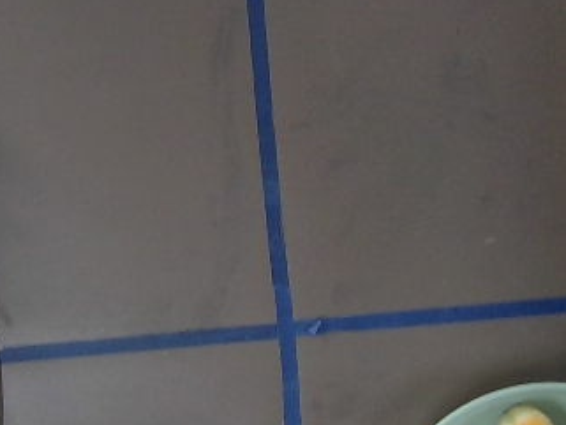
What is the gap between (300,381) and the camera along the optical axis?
0.49 m

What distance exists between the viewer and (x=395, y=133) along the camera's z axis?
0.49 m

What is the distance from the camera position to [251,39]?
1.592ft

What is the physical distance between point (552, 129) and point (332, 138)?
0.13 metres

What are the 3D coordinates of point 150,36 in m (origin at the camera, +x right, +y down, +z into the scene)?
(-0.078, -0.103, 0.485)

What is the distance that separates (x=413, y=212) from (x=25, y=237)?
9.20 inches

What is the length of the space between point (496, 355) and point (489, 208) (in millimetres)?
88

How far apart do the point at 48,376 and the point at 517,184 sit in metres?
0.30

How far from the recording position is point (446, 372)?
1.606ft

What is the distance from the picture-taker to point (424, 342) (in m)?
0.49

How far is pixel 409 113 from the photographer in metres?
0.49

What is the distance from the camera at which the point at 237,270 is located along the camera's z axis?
489mm

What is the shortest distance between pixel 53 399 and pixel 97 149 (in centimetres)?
15.6

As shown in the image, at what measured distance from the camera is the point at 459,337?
0.49 meters

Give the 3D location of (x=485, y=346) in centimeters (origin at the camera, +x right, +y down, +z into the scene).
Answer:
(12.2, 8.1, 48.9)

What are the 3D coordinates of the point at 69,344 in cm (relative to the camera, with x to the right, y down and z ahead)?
(-13.1, 8.1, 49.1)

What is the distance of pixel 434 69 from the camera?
0.48 m
